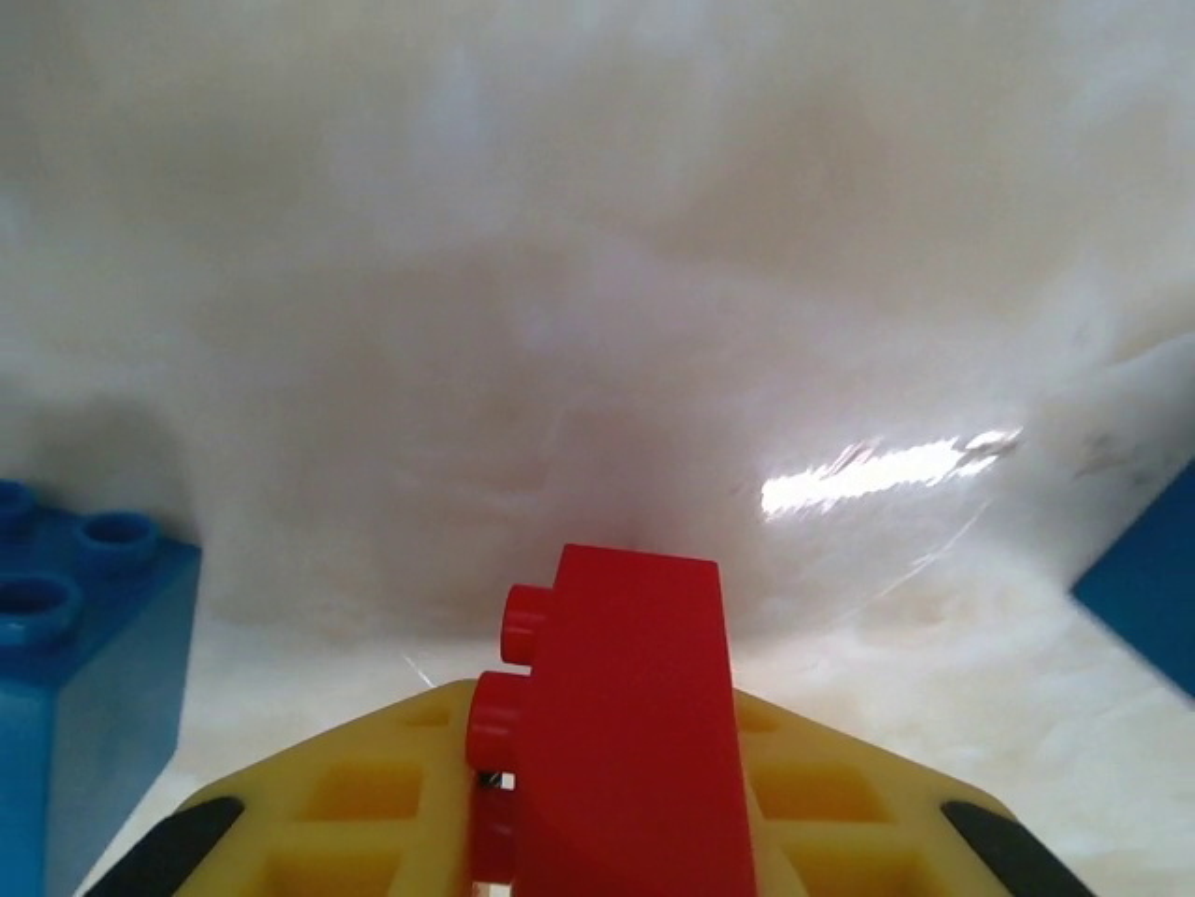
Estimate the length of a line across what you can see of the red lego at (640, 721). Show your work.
Actual span: about 2.4 cm
Endpoints: (469, 721), (734, 721)
Span in pixels = 734 - 469 = 265 px
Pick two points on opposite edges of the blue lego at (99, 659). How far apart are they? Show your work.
Actual span: about 4.4 cm
Endpoints: (99, 514), (99, 853)
Span in pixels = 853 - 514 = 339 px
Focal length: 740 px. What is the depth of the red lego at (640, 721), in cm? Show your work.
Depth = focal length * actual span / span in pixels = 740 * 2.4 / 265 = 6.7 cm
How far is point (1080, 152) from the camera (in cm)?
8.4
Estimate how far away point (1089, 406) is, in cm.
9.5
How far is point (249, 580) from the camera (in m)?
0.10
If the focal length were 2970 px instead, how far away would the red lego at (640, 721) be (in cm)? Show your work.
Depth = focal length * actual span / span in pixels = 2970 * 2.4 / 265 = 26.9 cm
